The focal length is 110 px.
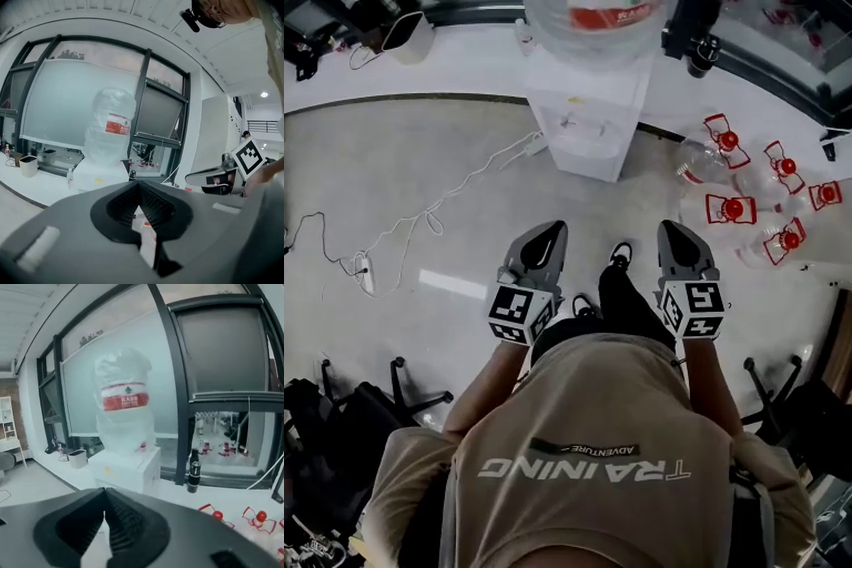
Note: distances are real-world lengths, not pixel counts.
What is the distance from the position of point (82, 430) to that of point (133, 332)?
139.3cm

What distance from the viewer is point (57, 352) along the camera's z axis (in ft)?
4.376

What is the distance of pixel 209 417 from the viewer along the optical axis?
92.3cm

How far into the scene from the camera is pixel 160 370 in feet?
3.154

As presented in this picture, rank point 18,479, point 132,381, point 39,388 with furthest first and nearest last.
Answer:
point 39,388, point 18,479, point 132,381

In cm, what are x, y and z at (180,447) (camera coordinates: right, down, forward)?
(31.0, 16.6, 90.4)

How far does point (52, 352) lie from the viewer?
151.2cm

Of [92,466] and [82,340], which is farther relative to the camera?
[82,340]

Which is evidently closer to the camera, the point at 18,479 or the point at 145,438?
the point at 145,438

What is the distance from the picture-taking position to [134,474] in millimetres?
401

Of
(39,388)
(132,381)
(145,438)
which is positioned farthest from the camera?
(39,388)

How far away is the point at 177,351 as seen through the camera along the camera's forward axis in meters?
0.792

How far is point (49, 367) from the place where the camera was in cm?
161.9

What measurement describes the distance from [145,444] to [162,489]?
65.1 cm

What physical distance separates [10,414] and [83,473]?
103.39 inches

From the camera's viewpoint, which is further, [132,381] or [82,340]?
[82,340]

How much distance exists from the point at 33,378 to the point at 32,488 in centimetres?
224.2

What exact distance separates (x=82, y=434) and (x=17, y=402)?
2443 millimetres

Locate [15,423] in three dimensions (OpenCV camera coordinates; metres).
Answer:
(-3.168, -0.123, 1.697)

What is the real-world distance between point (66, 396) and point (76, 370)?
47.4 cm

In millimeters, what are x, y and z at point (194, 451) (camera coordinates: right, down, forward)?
(470, 215, 1002)

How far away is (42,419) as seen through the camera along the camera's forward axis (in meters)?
1.781

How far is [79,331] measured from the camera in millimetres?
1199
